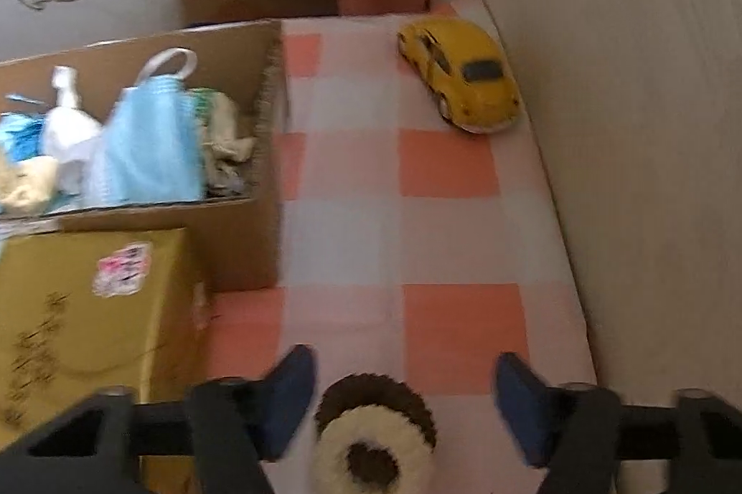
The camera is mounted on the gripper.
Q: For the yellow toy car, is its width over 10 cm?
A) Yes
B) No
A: B
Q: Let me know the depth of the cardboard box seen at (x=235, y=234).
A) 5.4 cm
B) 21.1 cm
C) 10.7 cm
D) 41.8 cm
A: B
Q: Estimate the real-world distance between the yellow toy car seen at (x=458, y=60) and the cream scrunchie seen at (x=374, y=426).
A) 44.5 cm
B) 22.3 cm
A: B
